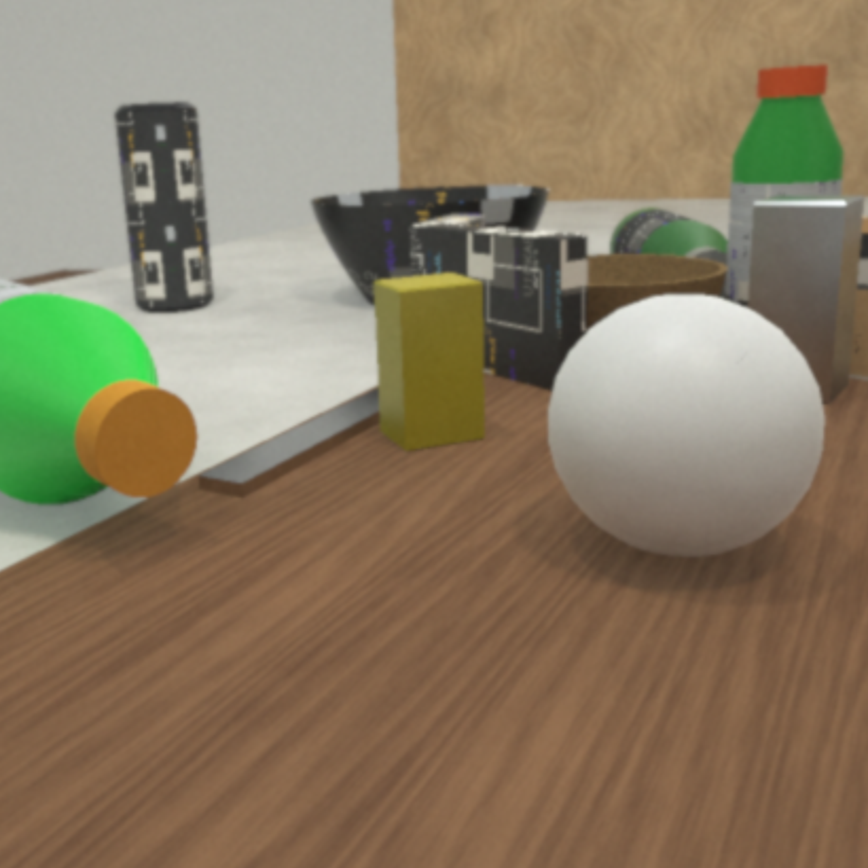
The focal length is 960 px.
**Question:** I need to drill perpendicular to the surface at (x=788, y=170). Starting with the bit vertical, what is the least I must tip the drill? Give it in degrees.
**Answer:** 90 degrees.

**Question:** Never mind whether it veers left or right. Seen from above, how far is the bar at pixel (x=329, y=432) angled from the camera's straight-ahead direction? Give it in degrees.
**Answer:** 28 degrees.

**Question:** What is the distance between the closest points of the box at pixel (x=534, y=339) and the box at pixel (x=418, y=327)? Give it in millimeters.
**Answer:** 56 mm.

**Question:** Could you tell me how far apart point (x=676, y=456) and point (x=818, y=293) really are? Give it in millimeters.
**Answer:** 184 mm.

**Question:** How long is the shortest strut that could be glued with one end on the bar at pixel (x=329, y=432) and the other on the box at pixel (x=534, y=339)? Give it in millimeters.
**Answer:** 40 mm.

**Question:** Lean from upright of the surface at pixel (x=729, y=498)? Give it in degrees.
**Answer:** 14 degrees.

